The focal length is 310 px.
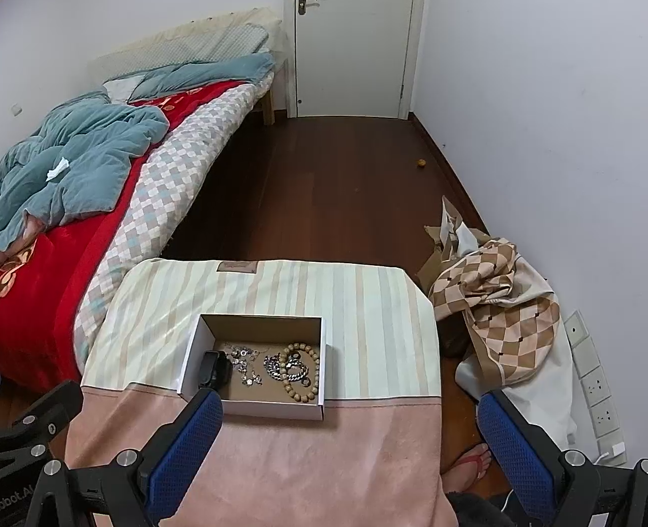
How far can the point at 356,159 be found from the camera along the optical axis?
69.34 inches

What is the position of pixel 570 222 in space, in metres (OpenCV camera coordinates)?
(0.691, -0.144, 0.670)

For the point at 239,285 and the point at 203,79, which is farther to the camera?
the point at 203,79

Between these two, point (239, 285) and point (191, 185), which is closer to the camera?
point (239, 285)

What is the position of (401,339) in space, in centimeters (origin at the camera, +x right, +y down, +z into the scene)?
(11.8, 11.4, 45.0)

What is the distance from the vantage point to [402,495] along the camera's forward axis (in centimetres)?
29.4

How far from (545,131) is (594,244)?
40.9 centimetres

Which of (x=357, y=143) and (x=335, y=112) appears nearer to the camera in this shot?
(x=357, y=143)

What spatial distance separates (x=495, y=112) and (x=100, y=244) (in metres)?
1.40

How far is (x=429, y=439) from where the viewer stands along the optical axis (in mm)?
345

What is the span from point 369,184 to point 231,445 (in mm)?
1424

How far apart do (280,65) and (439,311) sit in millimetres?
1900

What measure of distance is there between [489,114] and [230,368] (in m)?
1.33

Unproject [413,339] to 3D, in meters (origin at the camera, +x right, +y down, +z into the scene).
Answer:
(0.136, 0.115, 0.447)

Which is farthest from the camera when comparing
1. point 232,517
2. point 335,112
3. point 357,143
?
point 335,112

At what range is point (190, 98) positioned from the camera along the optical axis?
1.29 metres

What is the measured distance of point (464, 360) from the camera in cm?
79.3

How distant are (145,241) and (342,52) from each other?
1.99 meters

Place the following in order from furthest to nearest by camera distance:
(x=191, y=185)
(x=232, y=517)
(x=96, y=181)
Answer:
(x=191, y=185) → (x=96, y=181) → (x=232, y=517)

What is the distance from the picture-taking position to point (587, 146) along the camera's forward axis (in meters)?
0.56

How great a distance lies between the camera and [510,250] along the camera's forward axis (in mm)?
751

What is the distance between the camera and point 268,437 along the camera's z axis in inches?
13.94

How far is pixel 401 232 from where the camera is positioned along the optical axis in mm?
1309
